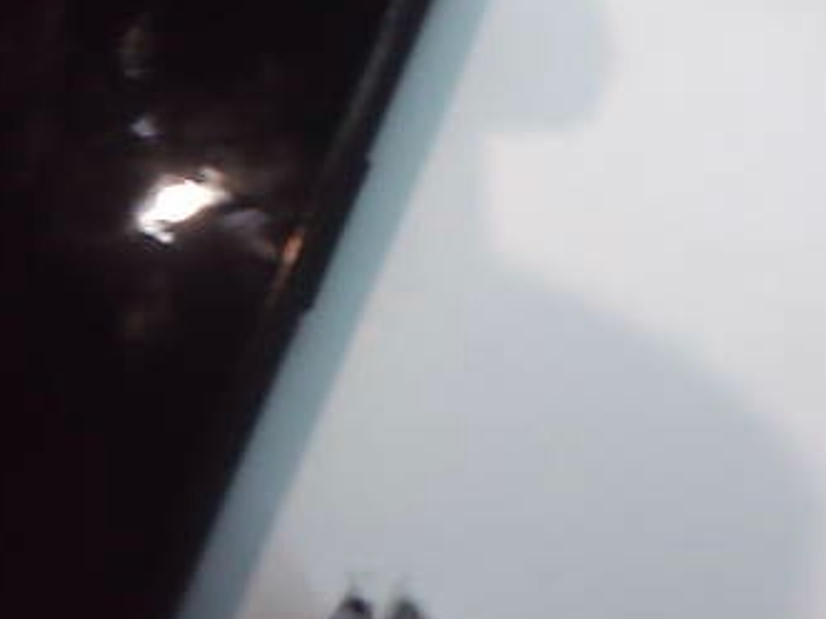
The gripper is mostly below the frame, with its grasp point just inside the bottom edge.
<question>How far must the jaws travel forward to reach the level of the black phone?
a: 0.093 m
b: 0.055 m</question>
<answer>b</answer>
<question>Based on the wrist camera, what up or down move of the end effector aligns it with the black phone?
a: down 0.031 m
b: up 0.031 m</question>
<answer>b</answer>
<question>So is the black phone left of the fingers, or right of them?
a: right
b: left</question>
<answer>b</answer>
